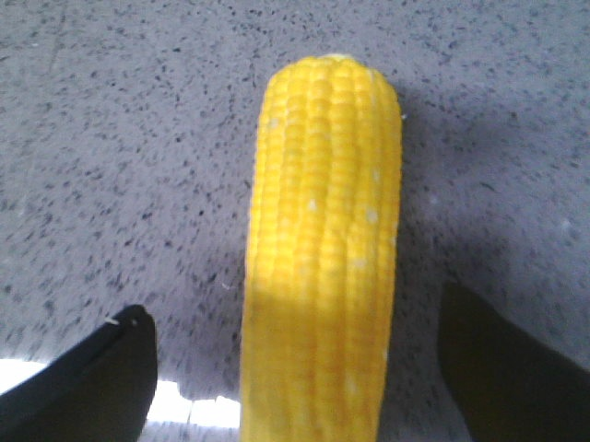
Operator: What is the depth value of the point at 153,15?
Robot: Roughly 190 millimeters from the viewpoint.
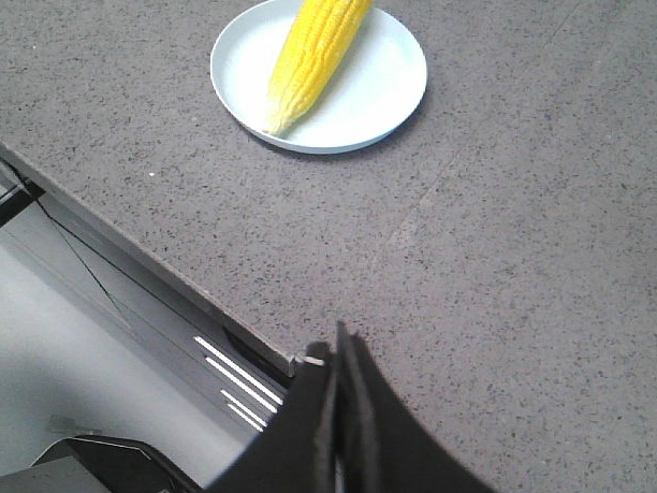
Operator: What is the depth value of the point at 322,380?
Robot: Roughly 93 millimeters from the viewpoint.
